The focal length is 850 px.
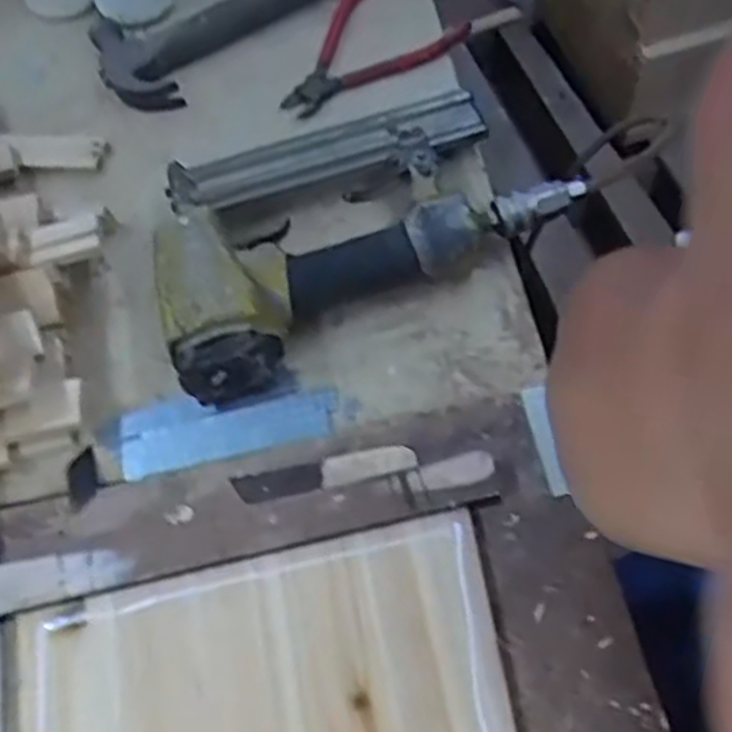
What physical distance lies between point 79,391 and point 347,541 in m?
0.18

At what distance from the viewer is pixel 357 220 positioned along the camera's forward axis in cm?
55.0

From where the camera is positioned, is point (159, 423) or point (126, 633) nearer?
point (126, 633)

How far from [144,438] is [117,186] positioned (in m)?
0.20

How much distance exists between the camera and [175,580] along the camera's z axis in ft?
1.47

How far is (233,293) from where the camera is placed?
0.47 m

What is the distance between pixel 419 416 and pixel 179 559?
15.0cm

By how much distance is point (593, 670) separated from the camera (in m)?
0.41

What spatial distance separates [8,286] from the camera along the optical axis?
516 millimetres

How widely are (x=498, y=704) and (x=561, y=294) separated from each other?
0.89 meters

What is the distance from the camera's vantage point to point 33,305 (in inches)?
20.16

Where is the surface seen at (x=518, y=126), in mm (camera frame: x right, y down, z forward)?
(242, -380, 1329)

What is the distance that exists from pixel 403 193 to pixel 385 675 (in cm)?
28.4

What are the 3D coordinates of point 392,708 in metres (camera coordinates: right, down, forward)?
(0.013, 0.161, 0.406)

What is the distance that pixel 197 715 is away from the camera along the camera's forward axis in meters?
0.42

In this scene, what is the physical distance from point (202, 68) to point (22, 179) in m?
0.15

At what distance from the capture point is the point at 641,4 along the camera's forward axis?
996mm

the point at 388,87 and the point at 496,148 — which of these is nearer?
the point at 388,87

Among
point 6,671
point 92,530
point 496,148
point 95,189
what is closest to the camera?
point 6,671

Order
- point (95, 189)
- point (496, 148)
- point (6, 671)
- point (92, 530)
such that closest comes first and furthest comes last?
1. point (6, 671)
2. point (92, 530)
3. point (95, 189)
4. point (496, 148)

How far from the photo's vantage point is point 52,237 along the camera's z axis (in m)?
0.53

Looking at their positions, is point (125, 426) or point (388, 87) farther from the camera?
point (388, 87)

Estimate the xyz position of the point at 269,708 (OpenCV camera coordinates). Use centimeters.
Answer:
(-4.6, 16.3, 41.2)
